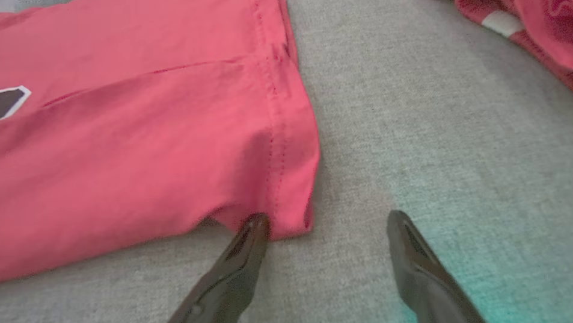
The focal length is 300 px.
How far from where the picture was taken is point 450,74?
13.3cm

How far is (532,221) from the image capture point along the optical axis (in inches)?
3.42

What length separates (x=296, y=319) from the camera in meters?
0.083

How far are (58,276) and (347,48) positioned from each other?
154mm

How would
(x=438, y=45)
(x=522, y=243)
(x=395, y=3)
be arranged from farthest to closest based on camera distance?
1. (x=395, y=3)
2. (x=438, y=45)
3. (x=522, y=243)

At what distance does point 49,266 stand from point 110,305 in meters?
0.028

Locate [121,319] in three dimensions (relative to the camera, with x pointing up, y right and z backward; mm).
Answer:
(-49, -51, -92)

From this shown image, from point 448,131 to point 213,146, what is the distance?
9.0 centimetres

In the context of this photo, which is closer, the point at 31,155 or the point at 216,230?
the point at 216,230

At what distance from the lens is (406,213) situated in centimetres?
9.6

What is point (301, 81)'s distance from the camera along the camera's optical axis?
5.22 inches

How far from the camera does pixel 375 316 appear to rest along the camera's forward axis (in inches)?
3.13

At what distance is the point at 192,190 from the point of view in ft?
0.328

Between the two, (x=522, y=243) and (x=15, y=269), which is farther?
(x=15, y=269)

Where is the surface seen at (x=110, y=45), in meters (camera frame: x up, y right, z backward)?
(0.066, -0.101, -0.189)

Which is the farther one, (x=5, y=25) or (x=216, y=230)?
(x=5, y=25)

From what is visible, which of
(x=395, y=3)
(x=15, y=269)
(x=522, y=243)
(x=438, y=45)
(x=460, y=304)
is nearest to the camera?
(x=460, y=304)

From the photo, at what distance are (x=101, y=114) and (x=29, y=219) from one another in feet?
0.158

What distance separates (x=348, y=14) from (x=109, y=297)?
17.6 centimetres

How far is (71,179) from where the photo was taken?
0.115m

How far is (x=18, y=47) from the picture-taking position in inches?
8.17

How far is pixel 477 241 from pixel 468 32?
0.117m

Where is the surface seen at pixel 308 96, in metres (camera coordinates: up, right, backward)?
(0.029, 0.010, -0.137)
